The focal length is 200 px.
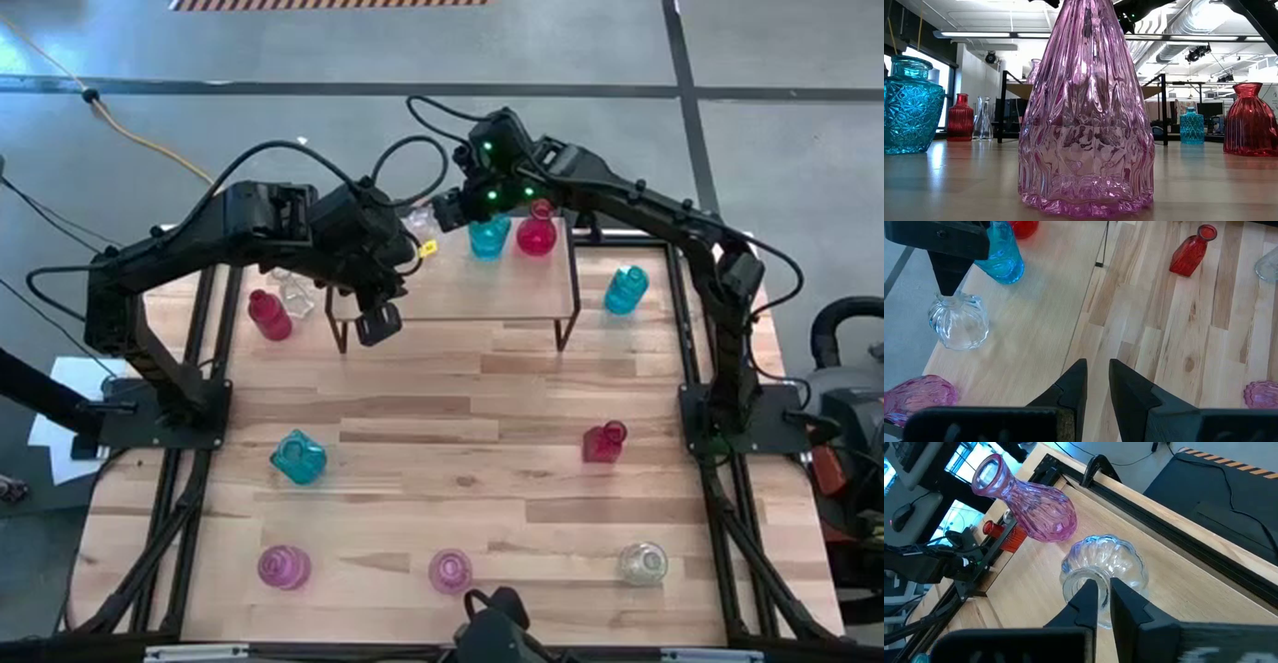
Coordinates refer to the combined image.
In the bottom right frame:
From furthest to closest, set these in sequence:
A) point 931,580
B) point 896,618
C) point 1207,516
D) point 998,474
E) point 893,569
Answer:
point 896,618
point 1207,516
point 931,580
point 893,569
point 998,474

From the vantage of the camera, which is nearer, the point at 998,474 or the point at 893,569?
the point at 998,474

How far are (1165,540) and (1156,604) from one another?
181 millimetres

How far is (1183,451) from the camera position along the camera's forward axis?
50.06 inches

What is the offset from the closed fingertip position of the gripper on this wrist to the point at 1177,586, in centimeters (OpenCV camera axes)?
(6.7, 1.1, 5.9)

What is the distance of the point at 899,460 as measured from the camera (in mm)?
686

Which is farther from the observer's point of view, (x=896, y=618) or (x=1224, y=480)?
(x=896, y=618)

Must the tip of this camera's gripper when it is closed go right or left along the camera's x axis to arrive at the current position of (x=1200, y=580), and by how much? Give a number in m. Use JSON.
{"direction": "right", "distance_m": 0.083}

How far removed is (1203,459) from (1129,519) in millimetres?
1145

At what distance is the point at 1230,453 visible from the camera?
3.703 feet

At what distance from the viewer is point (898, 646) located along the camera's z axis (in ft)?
2.044

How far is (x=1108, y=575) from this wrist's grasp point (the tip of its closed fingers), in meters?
0.020

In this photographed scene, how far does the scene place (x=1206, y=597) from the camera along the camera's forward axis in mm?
155

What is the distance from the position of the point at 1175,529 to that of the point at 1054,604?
22.2 cm

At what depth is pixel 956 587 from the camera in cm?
54.7

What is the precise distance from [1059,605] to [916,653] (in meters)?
0.625

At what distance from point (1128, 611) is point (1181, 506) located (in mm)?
1261

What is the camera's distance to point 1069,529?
0.222 m

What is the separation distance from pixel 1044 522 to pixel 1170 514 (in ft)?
0.765

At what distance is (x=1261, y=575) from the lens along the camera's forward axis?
0.252 meters

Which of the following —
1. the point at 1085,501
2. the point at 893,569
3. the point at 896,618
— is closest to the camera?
the point at 1085,501

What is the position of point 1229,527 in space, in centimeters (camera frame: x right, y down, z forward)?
(44.2, -7.9, 60.5)

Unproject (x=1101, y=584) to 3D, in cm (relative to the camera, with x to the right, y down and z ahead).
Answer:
(0.9, 1.8, 11.4)

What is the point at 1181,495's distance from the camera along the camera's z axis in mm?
1189

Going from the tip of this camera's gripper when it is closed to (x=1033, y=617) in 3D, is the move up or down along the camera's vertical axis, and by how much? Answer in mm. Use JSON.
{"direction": "down", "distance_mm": 57}

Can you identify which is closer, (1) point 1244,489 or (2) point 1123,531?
(2) point 1123,531

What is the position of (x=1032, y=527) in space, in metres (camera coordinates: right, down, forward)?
(-0.053, -0.026, 0.200)
